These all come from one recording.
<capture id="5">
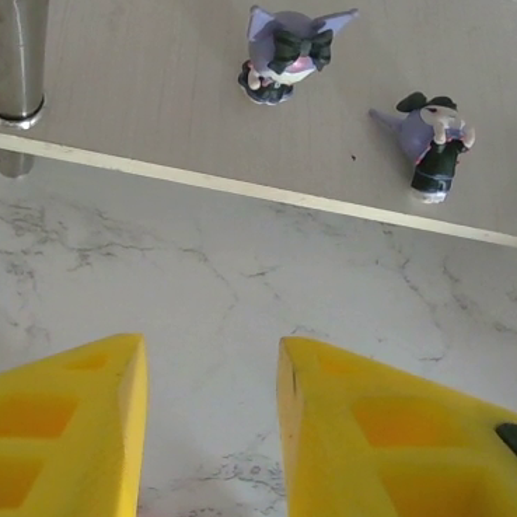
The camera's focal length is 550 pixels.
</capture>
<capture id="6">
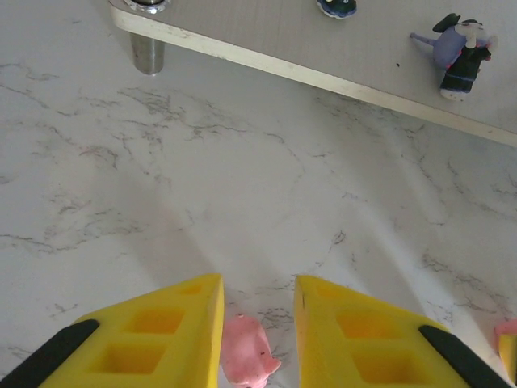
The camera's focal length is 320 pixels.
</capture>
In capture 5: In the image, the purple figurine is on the right.
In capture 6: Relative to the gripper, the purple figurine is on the right.
